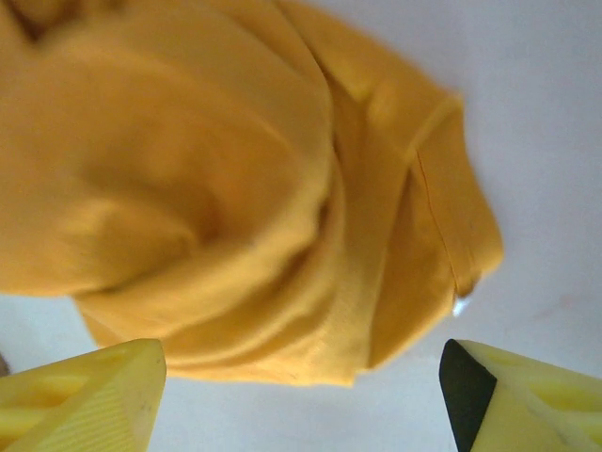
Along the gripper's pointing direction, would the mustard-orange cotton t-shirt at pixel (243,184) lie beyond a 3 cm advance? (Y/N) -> Y
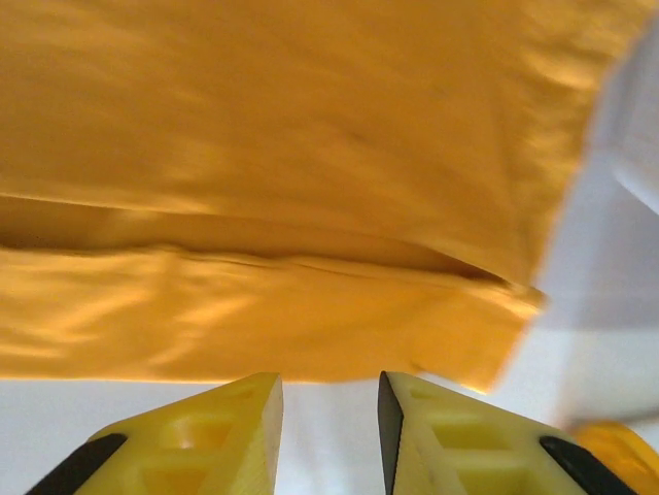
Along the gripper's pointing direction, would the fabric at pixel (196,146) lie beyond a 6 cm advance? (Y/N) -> Y
